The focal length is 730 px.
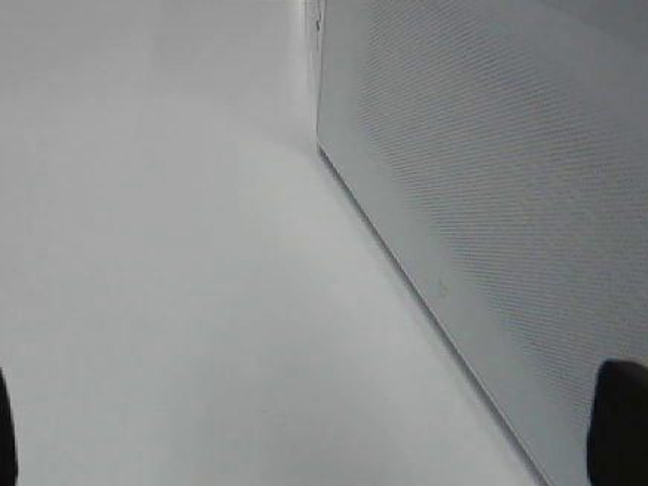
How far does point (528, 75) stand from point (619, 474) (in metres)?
0.20

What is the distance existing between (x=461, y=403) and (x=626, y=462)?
27.9 centimetres

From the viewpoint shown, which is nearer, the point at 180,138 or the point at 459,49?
the point at 459,49

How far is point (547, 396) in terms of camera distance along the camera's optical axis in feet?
1.12

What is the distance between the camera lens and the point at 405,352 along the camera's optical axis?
15.92 inches

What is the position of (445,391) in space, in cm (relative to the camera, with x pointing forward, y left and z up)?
(39.0, -6.4, -7.8)

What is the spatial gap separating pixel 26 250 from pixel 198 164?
125 mm

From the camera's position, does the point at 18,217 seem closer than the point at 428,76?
No

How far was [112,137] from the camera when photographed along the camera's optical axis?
20.40 inches

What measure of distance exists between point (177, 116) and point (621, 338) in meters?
0.36

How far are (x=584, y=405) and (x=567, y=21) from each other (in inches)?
6.26

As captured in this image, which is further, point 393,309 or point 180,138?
point 180,138

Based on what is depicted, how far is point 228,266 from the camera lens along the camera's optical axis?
1.451 feet

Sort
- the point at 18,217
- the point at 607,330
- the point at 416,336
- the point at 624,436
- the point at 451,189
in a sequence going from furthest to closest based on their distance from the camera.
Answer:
the point at 18,217
the point at 416,336
the point at 451,189
the point at 607,330
the point at 624,436

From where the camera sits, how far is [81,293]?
42.8 cm

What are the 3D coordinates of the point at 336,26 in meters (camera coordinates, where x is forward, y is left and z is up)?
(0.427, -0.007, 0.127)

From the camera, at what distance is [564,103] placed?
27.2 cm

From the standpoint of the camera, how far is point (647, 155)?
0.798 feet

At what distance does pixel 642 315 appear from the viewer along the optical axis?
267mm

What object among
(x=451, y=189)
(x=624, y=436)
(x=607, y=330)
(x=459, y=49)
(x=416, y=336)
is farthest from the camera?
(x=416, y=336)

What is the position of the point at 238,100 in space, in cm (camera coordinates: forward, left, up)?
(54.7, 6.4, 10.7)

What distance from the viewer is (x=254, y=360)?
400 millimetres

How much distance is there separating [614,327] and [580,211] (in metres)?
0.05
